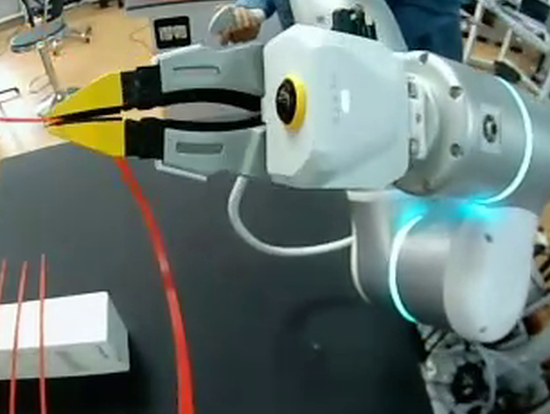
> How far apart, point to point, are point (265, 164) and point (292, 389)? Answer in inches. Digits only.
13.3
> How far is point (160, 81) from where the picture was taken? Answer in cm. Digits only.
19.8
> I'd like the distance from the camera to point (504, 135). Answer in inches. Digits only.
8.2
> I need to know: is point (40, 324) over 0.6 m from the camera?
No
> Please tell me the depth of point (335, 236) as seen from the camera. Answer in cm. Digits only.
62.3
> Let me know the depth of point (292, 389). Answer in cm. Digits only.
44.5
